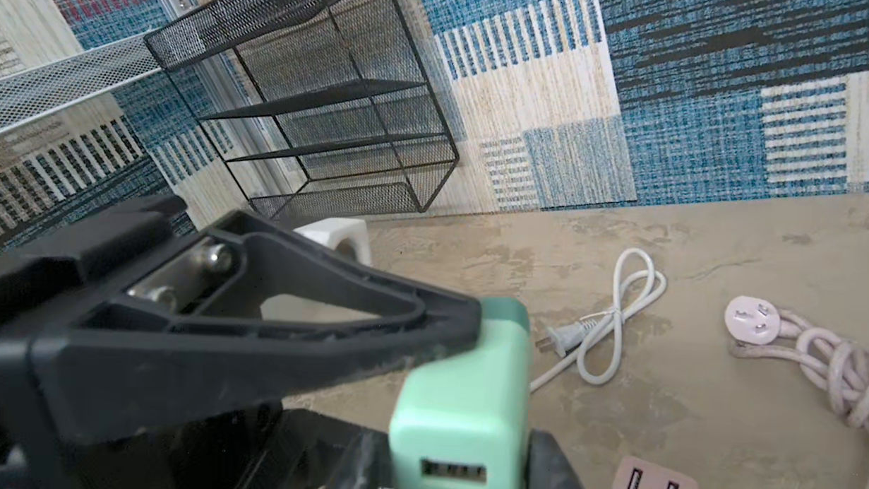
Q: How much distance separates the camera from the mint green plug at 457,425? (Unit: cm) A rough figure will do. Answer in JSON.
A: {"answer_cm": 9}
